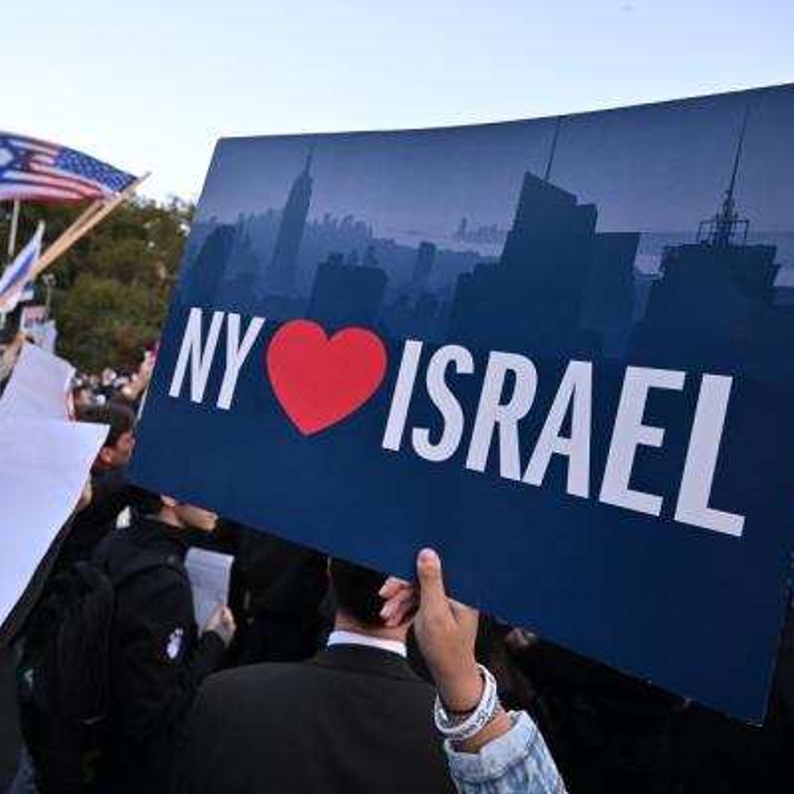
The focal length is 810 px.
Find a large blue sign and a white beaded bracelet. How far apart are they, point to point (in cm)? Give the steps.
Large blue sign: pixel (530, 362), depth: about 79.2 cm
White beaded bracelet: pixel (471, 717), depth: about 74.1 cm
Difference across the image: about 33.5 cm
Depth difference = 79.2 - 74.1 = 5.1 cm
Straight-line distance = sqrt(difference across the image^2 + depth difference^2) = sqrt(33.5^2 + 5.1^2) = 33.9 cm
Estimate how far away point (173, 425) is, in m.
1.02
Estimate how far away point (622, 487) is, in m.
0.72
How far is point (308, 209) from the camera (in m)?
0.99
